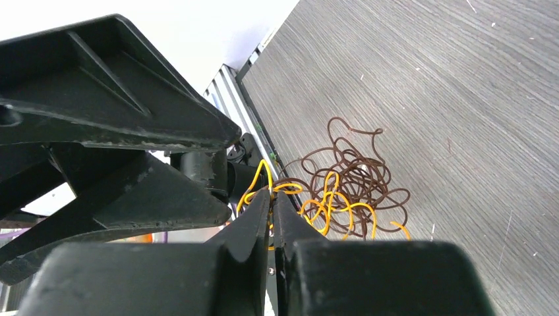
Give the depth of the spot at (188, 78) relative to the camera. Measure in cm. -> About 63.1 cm
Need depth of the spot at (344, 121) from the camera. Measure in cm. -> About 37.2 cm
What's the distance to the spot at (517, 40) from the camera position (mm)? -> About 254 mm
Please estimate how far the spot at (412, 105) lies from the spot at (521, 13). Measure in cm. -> About 11.7 cm
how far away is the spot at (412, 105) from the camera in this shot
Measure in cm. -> About 31.1 cm
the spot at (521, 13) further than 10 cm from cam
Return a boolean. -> True
